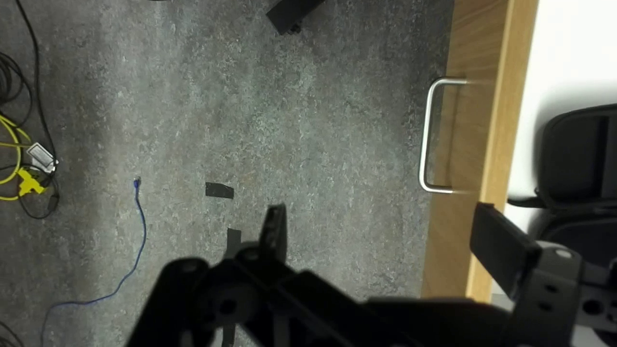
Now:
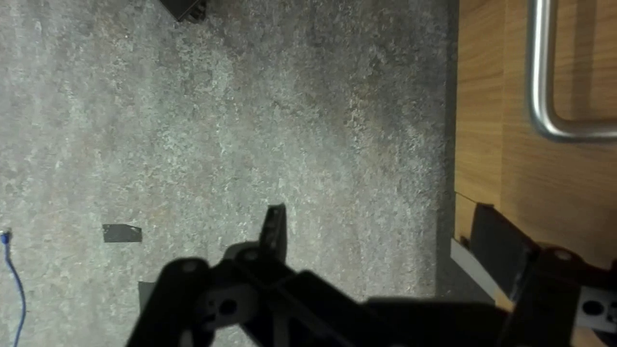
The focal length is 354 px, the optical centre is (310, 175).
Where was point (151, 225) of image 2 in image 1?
[241, 187]
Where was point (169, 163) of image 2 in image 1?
[259, 141]
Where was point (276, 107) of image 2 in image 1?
[348, 106]
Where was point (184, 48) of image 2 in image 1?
[281, 53]
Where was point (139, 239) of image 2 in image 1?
[231, 196]
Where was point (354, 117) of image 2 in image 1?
[410, 120]
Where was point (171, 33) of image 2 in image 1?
[272, 41]
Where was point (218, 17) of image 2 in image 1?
[309, 30]
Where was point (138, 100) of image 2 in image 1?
[241, 90]
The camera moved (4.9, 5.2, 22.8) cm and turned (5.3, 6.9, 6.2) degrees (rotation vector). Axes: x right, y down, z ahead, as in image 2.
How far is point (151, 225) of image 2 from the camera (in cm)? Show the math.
Same point in image 1: (241, 187)
Lens distortion: small
Without the rotation = (241, 187) rotated by (-5.3, -6.9, -6.2) degrees = (198, 231)
Shift in x = 198 - 151 = 47 px
Pixels from centre = 198 - 310 = -112 px
Depth = (focal length * move right - pixels from centre * move ahead) / shift = (354 * 4.9 - (-112) * 22.8) / 47 = (1734.6 - (-2553.6)) / 47 = 4288.2 / 47 = 91.2 cm
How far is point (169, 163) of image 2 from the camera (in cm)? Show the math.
Same point in image 1: (259, 141)
Lens distortion: small
Without the rotation = (259, 141) rotated by (-5.3, -6.9, -6.2) degrees = (213, 182)
Shift in x = 213 - 169 = 44 px
Pixels from centre = 213 - 310 = -97 px
Depth = (focal length * move right - pixels from centre * move ahead) / shift = (354 * 4.9 - (-97) * 22.8) / 44 = (1734.6 - (-2211.6)) / 44 = 3946.2 / 44 = 89.7 cm
